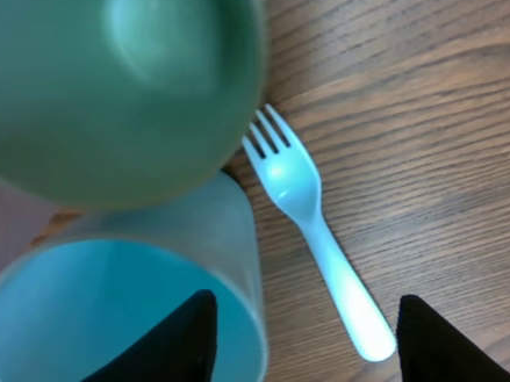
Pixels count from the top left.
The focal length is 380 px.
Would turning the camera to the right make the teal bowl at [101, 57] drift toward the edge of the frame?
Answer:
yes
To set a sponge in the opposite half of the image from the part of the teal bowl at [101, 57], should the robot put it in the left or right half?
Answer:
right
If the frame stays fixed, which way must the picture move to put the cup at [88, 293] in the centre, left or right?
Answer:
right
